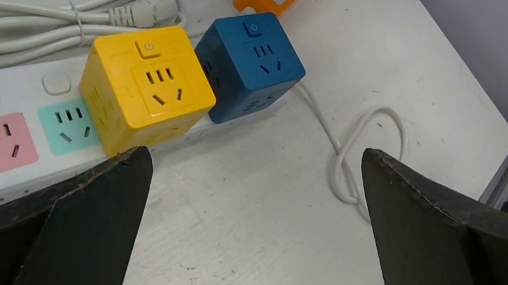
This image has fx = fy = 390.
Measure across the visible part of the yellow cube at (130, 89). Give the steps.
True span ≈ 7.8 cm
Opposite edges: (87, 107), (198, 62)
Span in the image = sqrt((198 - 87)^2 + (107 - 62)^2) = 120 px
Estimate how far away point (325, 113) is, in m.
0.415
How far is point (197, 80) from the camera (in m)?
0.243
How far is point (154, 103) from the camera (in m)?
0.221
